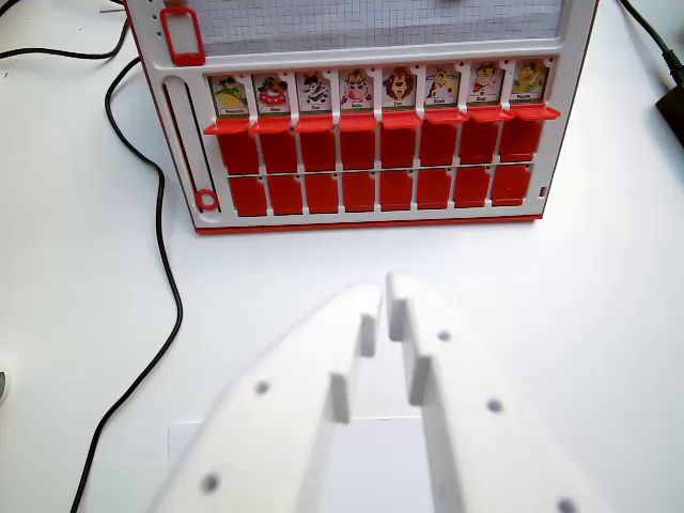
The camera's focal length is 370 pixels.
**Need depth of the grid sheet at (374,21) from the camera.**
246 mm.

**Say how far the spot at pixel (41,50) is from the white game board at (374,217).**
422 mm.

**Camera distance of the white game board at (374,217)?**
325 mm.

